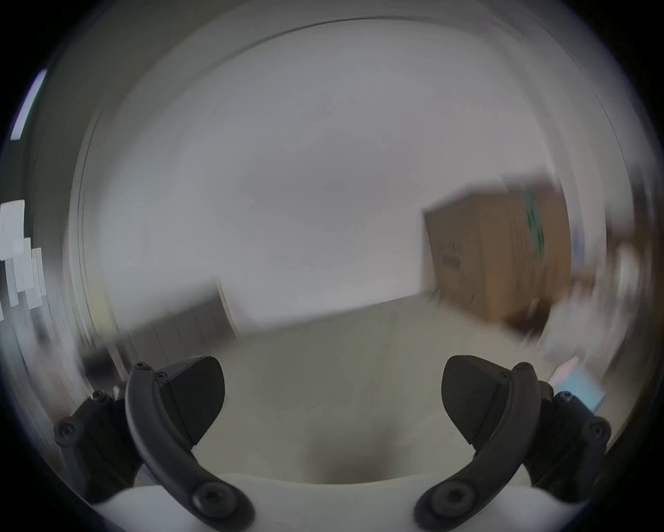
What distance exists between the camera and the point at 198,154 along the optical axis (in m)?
0.35

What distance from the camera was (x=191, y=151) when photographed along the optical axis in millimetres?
345

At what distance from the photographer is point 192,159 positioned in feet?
1.14
